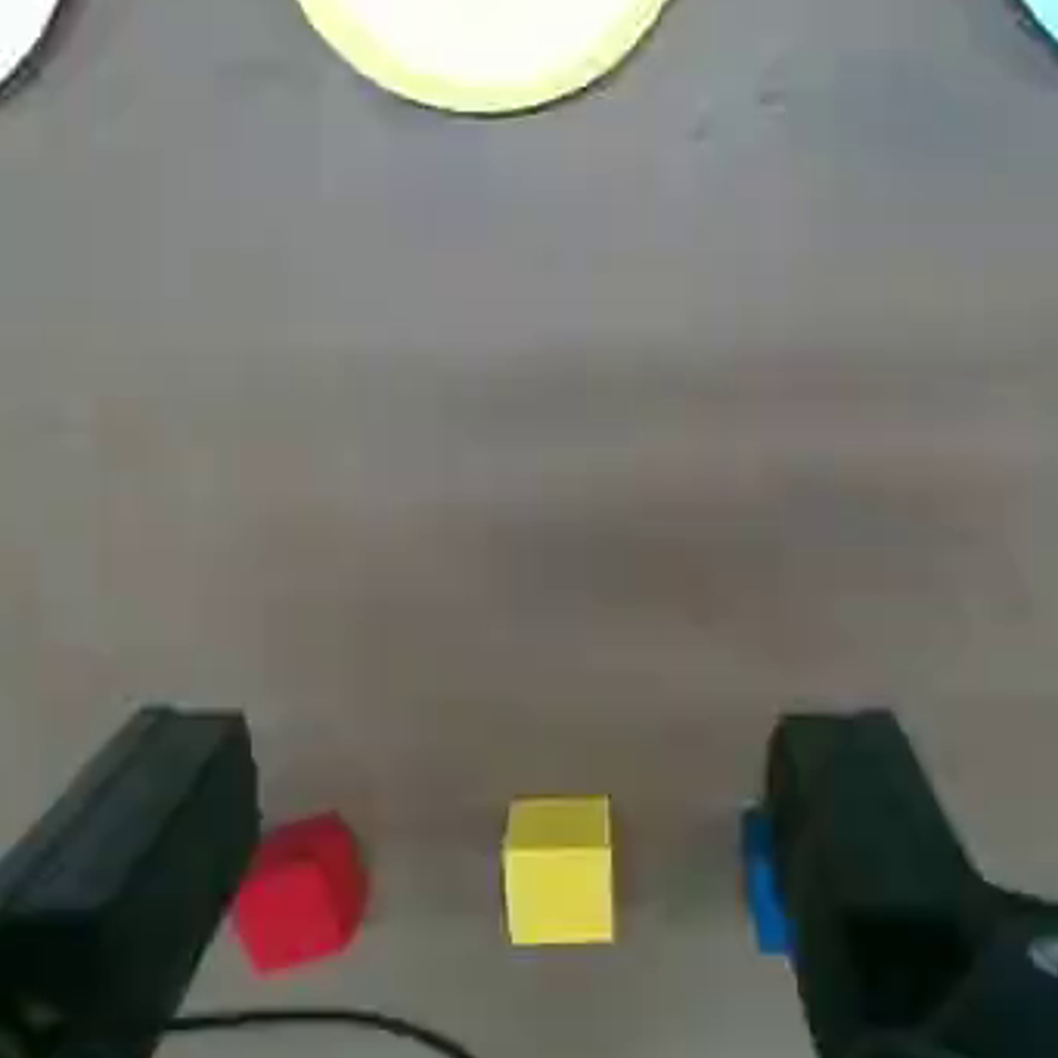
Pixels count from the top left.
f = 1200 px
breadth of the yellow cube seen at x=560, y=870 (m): 0.053
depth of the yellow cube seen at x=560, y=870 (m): 0.556
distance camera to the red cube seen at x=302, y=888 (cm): 55.6
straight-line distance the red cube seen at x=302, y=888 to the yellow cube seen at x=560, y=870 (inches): 4.7
